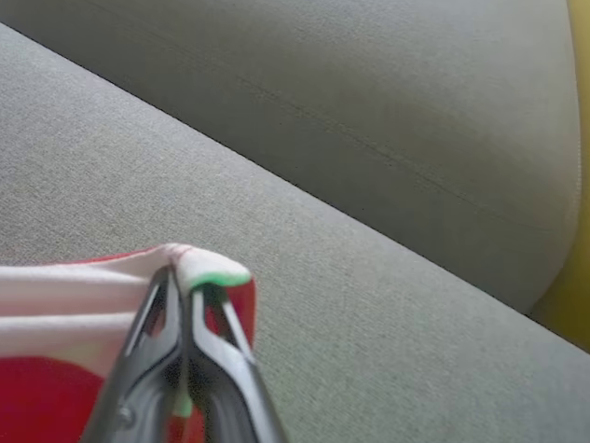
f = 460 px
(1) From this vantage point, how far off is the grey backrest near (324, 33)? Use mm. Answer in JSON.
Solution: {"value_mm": 405}
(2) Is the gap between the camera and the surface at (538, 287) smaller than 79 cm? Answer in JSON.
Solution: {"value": true}
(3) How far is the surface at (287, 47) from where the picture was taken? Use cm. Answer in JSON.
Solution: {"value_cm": 41.0}
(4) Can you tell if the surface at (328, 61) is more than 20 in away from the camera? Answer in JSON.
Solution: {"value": false}
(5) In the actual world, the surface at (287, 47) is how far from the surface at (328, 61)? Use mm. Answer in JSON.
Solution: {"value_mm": 37}
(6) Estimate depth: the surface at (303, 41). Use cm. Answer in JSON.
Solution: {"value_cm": 41.0}
